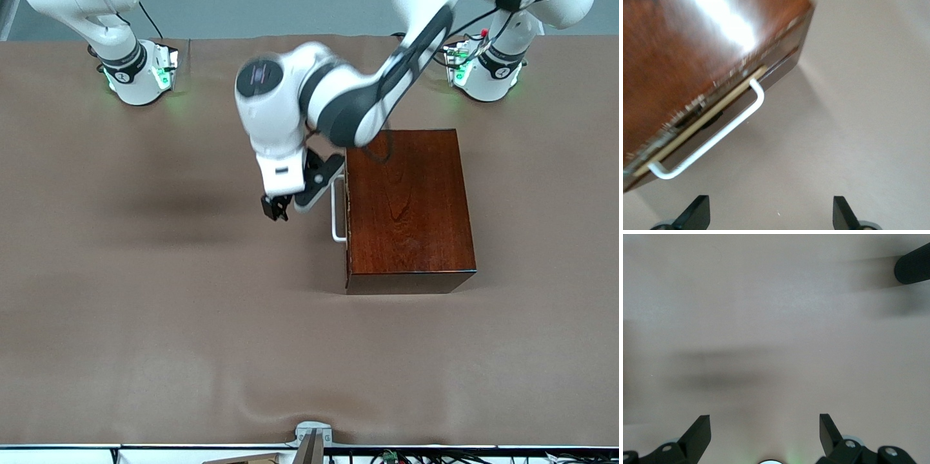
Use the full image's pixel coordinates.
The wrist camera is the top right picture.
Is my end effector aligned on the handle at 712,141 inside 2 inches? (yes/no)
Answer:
No
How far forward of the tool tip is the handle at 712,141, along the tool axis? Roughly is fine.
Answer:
0.09 meters
